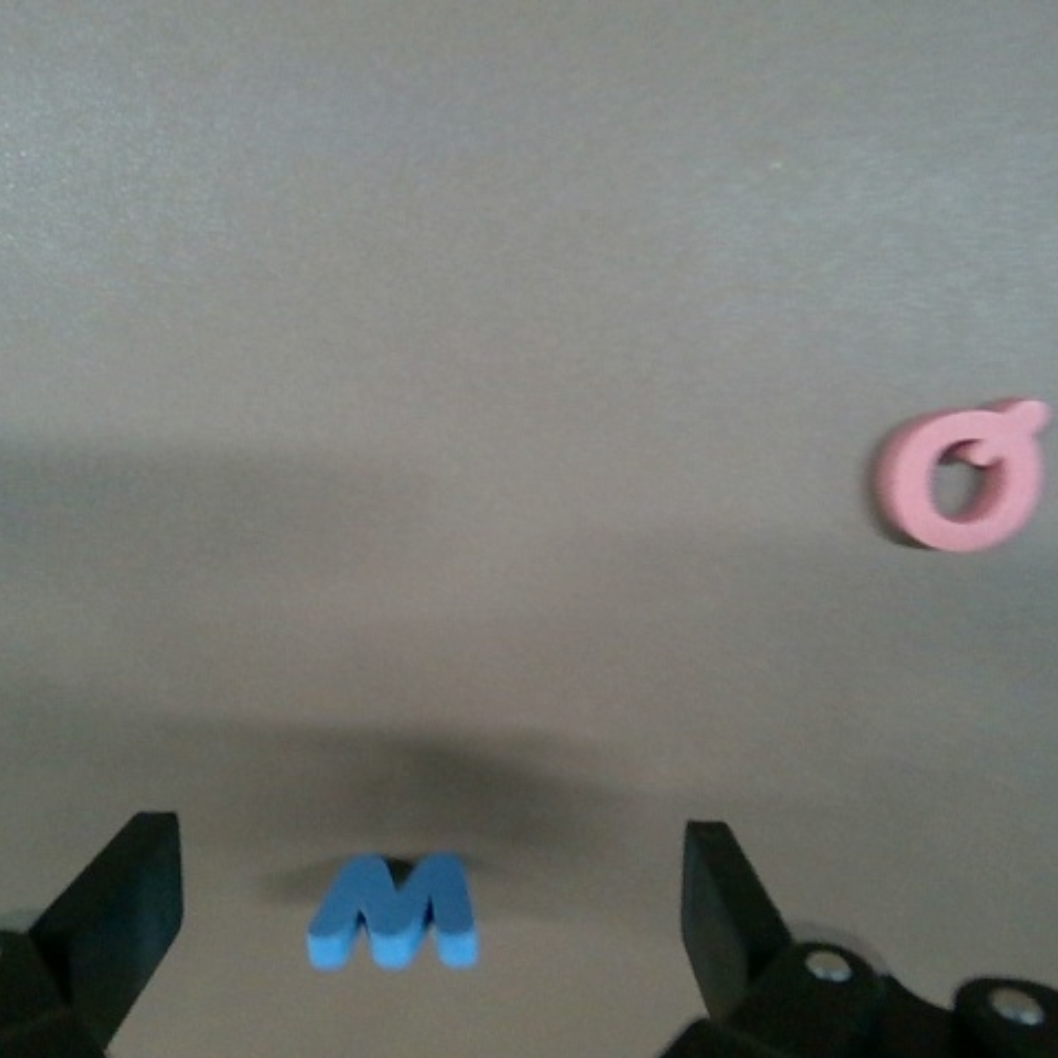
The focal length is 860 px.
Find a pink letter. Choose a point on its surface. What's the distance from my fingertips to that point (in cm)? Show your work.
Where the fingertips would meet: at (433, 861), depth ≈ 16.4 cm
Pink letter: at (992, 439), depth ≈ 18.6 cm
Forward = object depth − fingertip depth = 18.6 − 16.4 = 2.2 cm
Right of the fingertips ≈ 12.1 cm
Down from the fingertips ≈ -8.4 cm
Total distance = √(forward² + right² + down²) = √(2.2² + 12.1² + (-8.4)²) = 14.9 cm
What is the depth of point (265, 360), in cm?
19.4
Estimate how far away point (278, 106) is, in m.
0.183
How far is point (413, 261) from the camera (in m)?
0.189
